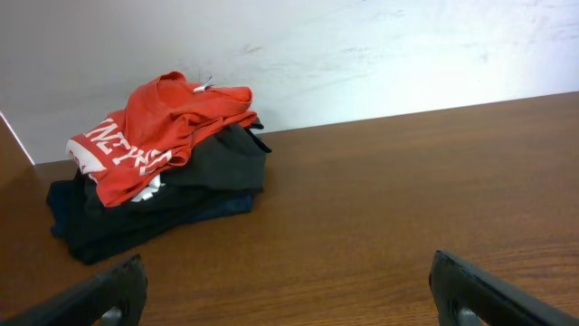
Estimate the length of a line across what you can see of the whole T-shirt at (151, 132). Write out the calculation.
Real span ≈ 20.7 cm
Opposite edges: (85, 173), (224, 87)
Span in pixels = √((224 − 85)² + (173 − 87)²) = 163 px
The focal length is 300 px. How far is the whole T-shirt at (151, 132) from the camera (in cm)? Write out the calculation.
Distance from the camera = focal length × real span ÷ span in pixels = 300 × 20.7 ÷ 163 = 38.1 cm
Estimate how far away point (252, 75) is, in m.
0.570
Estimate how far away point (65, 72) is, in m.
0.550
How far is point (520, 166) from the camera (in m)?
0.415
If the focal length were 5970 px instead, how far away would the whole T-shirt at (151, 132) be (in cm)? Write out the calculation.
Distance from the camera = focal length × real span ÷ span in pixels = 5970 × 20.7 ÷ 163 = 758.2 cm
